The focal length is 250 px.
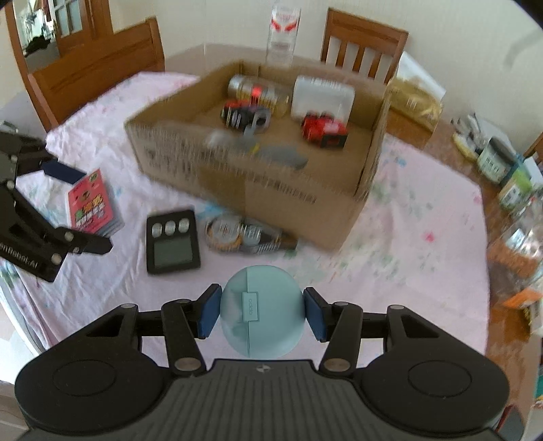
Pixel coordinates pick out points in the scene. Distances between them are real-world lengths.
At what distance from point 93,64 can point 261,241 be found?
24.94 inches

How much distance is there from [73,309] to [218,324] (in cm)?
14.8

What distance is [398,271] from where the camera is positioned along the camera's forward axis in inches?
9.13

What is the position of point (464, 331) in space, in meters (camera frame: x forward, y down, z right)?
(0.193, 0.108, 0.218)

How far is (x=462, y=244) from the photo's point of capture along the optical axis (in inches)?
10.11

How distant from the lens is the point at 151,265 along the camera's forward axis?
21.5 centimetres

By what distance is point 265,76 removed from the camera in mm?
358

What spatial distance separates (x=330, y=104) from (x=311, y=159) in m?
0.093

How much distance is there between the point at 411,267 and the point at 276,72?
34.2 centimetres

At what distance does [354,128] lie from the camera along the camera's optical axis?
1.149 ft

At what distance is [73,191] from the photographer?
196 mm

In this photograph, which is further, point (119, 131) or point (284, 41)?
point (284, 41)

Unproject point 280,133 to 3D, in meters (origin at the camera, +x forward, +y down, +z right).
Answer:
(0.323, -0.134, 0.023)

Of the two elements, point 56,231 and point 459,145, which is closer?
point 56,231

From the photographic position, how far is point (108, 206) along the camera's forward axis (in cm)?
18.0

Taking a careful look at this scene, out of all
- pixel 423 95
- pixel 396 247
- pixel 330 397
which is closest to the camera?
pixel 330 397

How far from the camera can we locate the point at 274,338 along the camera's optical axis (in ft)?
0.398

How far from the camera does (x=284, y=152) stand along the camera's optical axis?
0.770 ft

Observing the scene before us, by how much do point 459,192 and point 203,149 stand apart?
0.382 meters

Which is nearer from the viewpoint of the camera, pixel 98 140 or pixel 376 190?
pixel 376 190

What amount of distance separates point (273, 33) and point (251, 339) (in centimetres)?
55.5

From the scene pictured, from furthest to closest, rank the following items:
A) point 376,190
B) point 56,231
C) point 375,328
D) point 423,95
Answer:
point 423,95 → point 376,190 → point 56,231 → point 375,328

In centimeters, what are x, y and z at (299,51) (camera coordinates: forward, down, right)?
(106.2, -94.7, 19.1)
